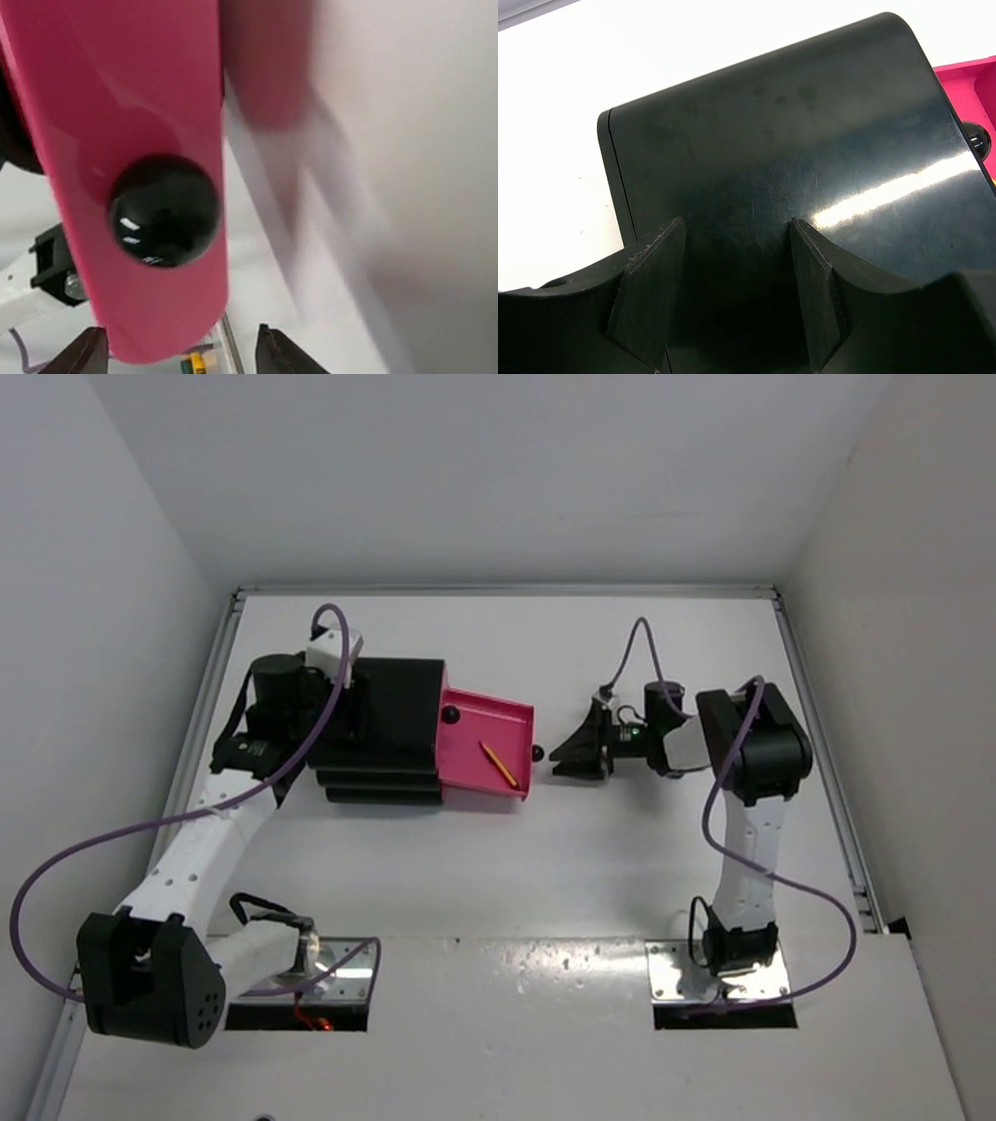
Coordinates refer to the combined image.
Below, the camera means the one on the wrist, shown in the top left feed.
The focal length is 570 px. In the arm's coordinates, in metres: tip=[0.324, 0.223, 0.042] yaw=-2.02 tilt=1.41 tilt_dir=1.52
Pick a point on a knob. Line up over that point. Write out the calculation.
Knob: pixel (163, 210)
Spot straight below the gripper: (373, 304)
Error right in the picture ≈ -0.030 m
Error up in the picture ≈ 0.018 m
Picture right, in the arm's axes = (cos(yaw), sin(yaw)) = (cos(-2.02), sin(-2.02)) = (-0.434, -0.901)
Picture up, in the arm's axes = (-sin(yaw), cos(yaw)) = (0.901, -0.434)
Move = error right * picture right + error up * picture up = -0.030 * (-0.434, -0.901) + 0.018 * (0.901, -0.434) = (0.029, 0.019) m
Target = tip + move = (0.324, 0.223) + (0.029, 0.019) = (0.353, 0.242) m
Distance to move = sqrt(0.029^2 + 0.019^2) = 0.035 m
Lined up before moving (within 0.02 m)? 0.035 >= 0.02, so no
